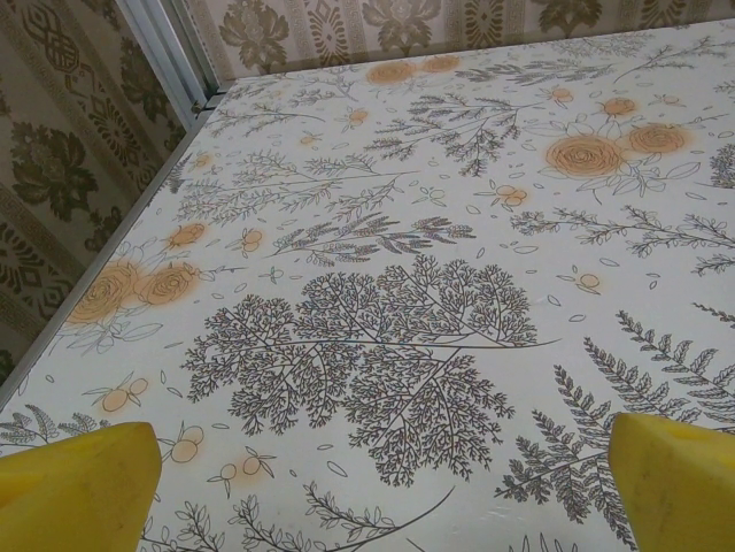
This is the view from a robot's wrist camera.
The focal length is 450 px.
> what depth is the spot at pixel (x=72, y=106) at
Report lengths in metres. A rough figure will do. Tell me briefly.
From the viewpoint of this photo, the spot at pixel (x=72, y=106) is 0.34 metres away.
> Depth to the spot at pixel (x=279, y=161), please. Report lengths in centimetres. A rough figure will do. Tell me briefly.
In this image, the depth of the spot at pixel (x=279, y=161) is roughly 30 centimetres.
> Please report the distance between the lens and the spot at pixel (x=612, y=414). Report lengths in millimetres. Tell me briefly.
The z-distance from the camera to the spot at pixel (x=612, y=414) is 156 millimetres.
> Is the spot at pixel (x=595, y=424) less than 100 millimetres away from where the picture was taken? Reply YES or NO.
NO
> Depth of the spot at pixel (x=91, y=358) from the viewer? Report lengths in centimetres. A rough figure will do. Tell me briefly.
The spot at pixel (x=91, y=358) has a depth from the camera of 22 centimetres.
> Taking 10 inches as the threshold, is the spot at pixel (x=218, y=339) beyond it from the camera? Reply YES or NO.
NO
